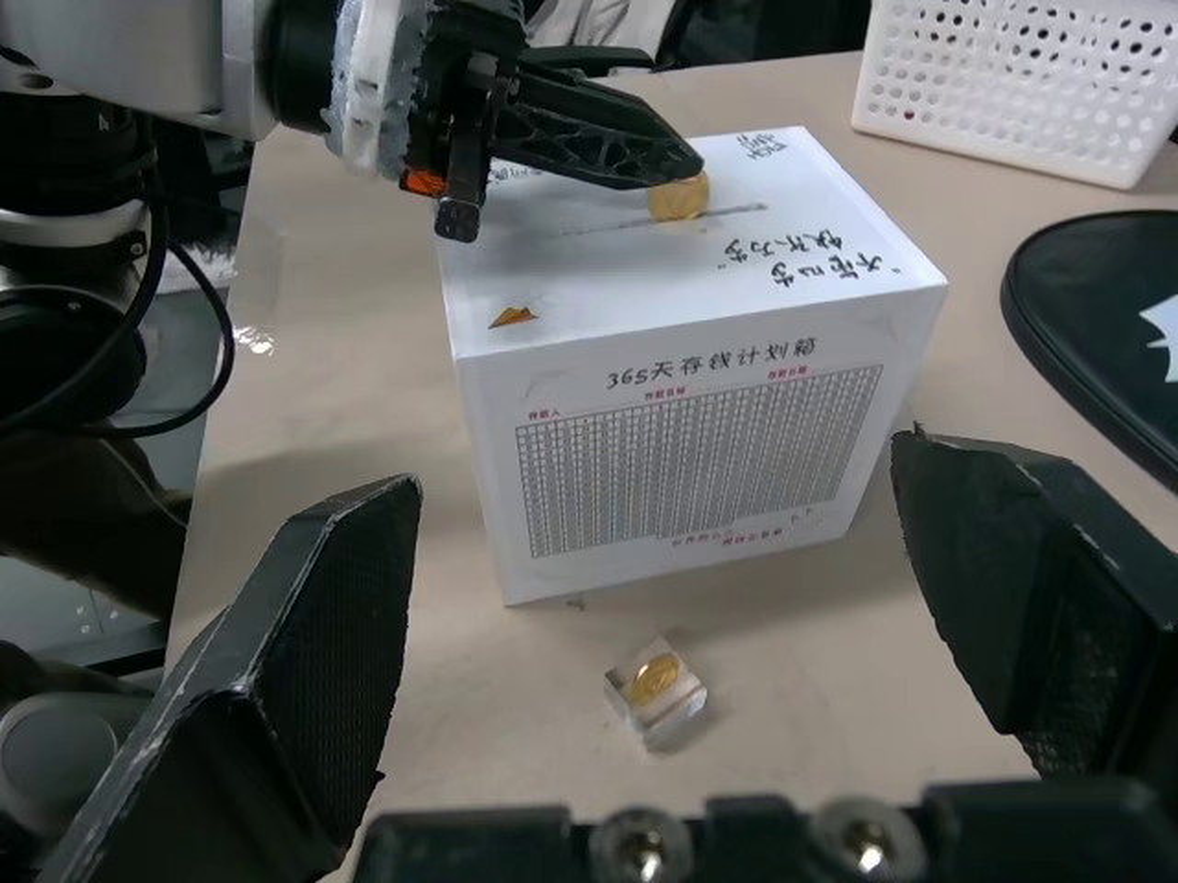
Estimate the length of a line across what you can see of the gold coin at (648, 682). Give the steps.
Real span ≈ 2.3 cm
Opposite edges: (632, 699), (675, 657)
Span in the image = √((675 − 632)² + (699 − 657)²) = 60 px
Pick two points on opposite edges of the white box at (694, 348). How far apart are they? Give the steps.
Real span ≈ 16.2 cm
Opposite edges: (462, 393), (942, 302)
Span in the image = √((942 − 462)² + (393 − 302)²) = 489 px
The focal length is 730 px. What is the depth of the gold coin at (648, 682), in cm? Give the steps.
Distance = focal length × real span / span in the image = 730 × 2.3 / 60 = 28.0 cm
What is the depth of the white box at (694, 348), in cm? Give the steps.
Distance = focal length × real span / span in the image = 730 × 16.2 / 489 = 24.2 cm
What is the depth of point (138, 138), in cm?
26.3
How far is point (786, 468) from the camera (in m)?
0.28
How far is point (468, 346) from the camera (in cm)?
22.3
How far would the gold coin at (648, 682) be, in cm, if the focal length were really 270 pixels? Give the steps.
Distance = focal length × real span / span in the image = 270 × 2.3 / 60 = 10.3 cm
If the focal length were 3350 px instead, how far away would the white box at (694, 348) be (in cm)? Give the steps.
Distance = focal length × real span / span in the image = 3350 × 16.2 / 489 = 111.0 cm
